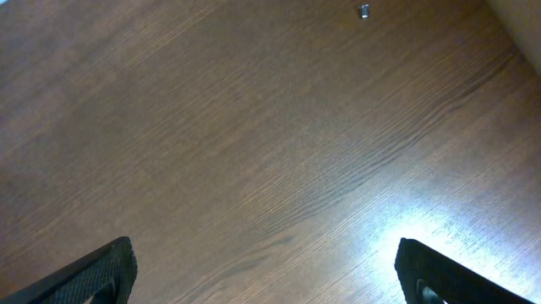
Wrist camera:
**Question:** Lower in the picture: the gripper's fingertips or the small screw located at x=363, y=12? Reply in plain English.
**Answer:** In the picture, the gripper's fingertips appear lower than the small screw located at x=363, y=12.

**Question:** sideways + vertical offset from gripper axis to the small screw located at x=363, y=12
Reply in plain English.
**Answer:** Needs 11.7 cm to the right and 8.8 cm up to point at the small screw located at x=363, y=12.

